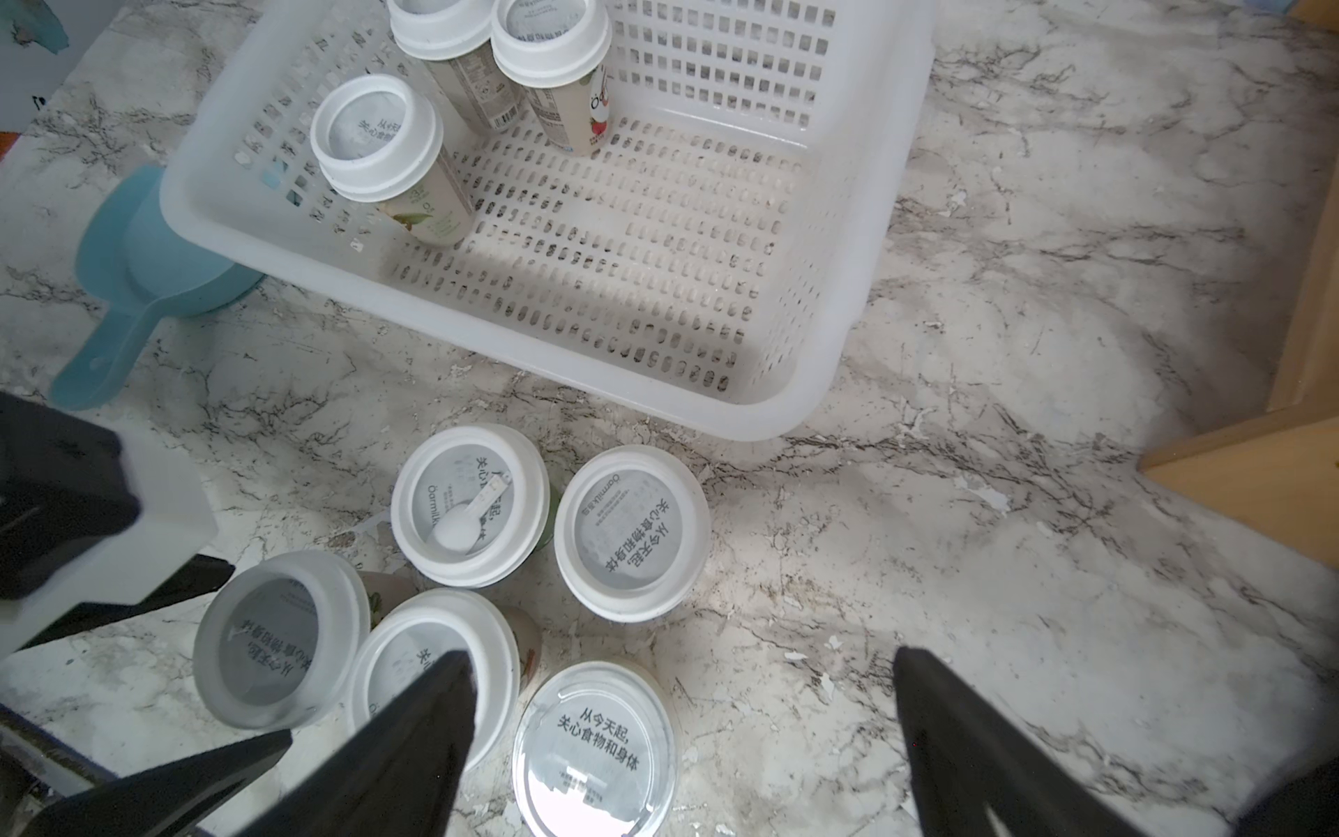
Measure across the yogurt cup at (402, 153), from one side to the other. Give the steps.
Physical size: about 6.0 cm
Edge pixels: (374, 203), (431, 104)
Size in the image = sqrt((431 - 374)^2 + (203 - 104)^2) = 114 px
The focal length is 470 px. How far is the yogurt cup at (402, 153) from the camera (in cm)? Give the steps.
Depth = focal length * physical size / size in the image = 470 * 6.0 / 114 = 24.7 cm
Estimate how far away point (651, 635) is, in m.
0.264
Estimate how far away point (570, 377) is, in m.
0.195
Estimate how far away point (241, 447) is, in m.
0.311
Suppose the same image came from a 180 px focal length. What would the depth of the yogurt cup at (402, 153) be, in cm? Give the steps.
Depth = focal length * physical size / size in the image = 180 * 6.0 / 114 = 9.5 cm
